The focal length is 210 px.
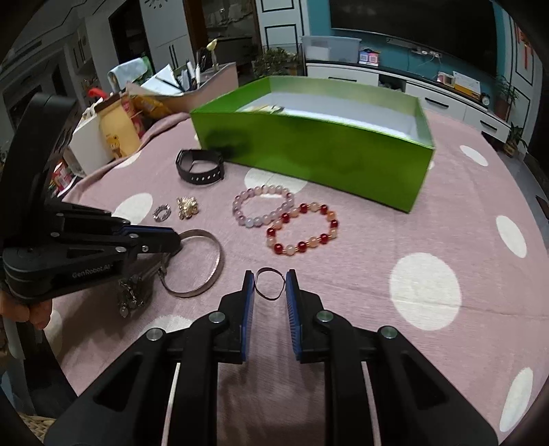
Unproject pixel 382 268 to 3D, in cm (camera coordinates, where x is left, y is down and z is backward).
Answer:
(-8.6, 3.6, -14.6)

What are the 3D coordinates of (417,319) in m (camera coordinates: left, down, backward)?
(-0.105, 0.070, -0.114)

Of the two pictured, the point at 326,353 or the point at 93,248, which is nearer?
the point at 326,353

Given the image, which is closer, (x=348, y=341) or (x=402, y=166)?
(x=348, y=341)

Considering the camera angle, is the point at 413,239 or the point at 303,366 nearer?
the point at 303,366

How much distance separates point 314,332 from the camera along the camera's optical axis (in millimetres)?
70

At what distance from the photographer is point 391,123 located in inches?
11.19

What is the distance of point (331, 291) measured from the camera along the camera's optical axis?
0.462ft

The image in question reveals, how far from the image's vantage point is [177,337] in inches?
2.65

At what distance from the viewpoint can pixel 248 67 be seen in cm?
297.7

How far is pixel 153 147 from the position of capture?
351mm

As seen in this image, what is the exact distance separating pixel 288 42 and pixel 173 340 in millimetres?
2249

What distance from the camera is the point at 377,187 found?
0.178m

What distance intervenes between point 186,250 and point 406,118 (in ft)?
1.197

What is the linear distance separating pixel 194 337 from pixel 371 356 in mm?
65

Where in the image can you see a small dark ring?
[271, 284]

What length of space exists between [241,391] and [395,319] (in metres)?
0.114

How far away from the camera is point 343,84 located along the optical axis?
0.281 m
